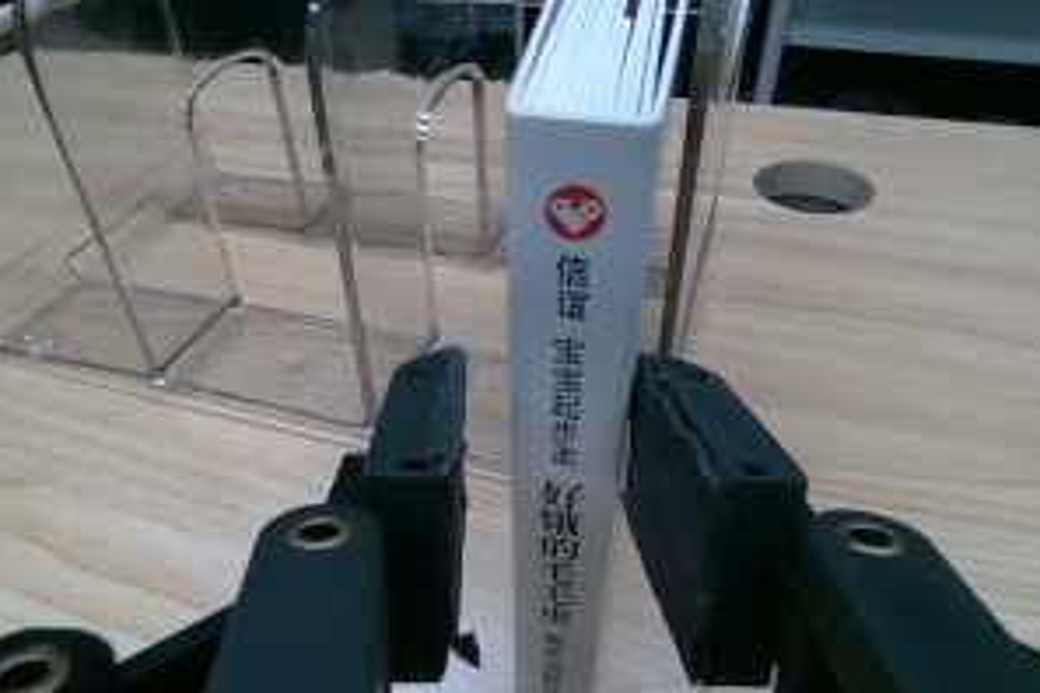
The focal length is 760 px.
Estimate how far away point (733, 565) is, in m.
0.075
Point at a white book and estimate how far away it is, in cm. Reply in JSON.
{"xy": [583, 407], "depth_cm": 9.4}
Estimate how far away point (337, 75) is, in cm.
16.6
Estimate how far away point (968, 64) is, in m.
1.582
